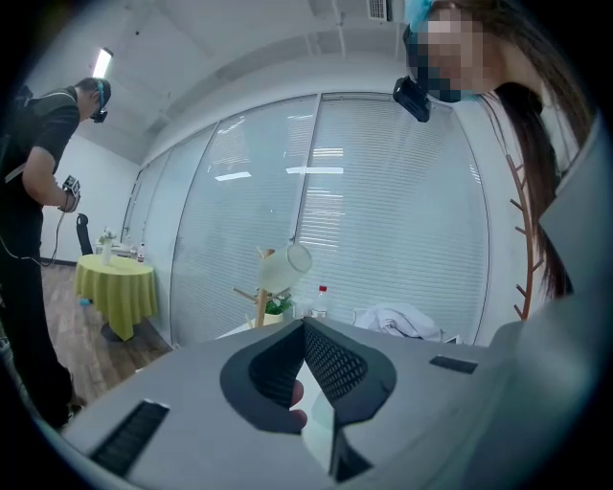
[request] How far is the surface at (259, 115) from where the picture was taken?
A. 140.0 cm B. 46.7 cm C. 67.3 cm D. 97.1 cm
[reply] D
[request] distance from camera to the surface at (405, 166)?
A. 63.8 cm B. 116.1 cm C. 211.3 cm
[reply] A
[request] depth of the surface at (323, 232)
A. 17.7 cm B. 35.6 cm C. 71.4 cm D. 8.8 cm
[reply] C
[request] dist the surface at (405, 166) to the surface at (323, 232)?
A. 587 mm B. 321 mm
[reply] A
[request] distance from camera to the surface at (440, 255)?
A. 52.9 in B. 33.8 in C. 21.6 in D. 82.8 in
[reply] C
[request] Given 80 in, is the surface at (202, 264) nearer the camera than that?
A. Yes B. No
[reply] A
